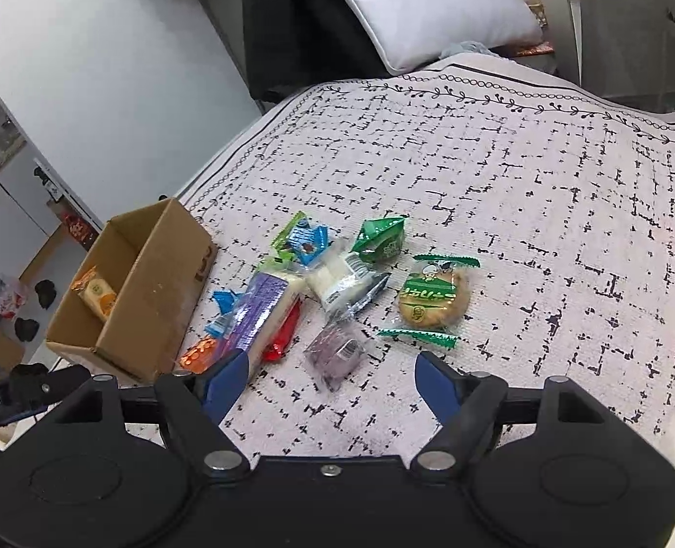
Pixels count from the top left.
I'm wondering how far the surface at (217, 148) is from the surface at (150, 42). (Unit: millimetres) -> 587 mm
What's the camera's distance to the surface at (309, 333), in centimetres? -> 31.3 cm
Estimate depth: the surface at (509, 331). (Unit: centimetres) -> 23.3 cm
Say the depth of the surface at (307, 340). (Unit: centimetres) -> 30.9 cm
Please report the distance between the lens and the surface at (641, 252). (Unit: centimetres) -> 21.9 cm
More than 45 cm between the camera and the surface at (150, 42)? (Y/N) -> Y
